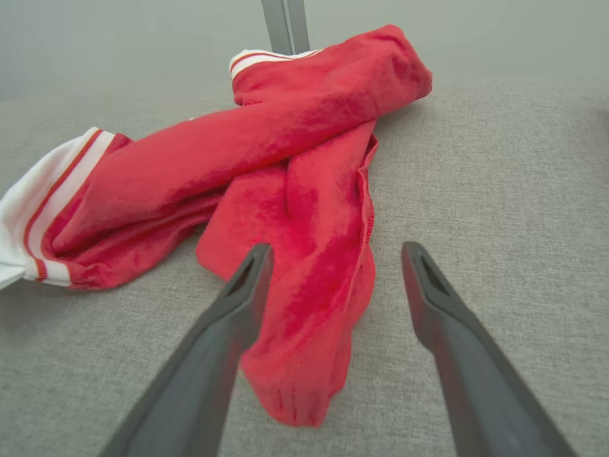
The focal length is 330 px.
What is the depth value of the spot at pixel [87, 359]? Tell me briefly.

It's 16.2 centimeters away.

The spot at pixel [365, 432] or the spot at pixel [385, 81], which one's closer? Tell me briefly.

Looks like the spot at pixel [365, 432].

How far is the spot at pixel [36, 330] from where the picture was taken? Tell me briefly.

Roughly 17.7 centimeters.

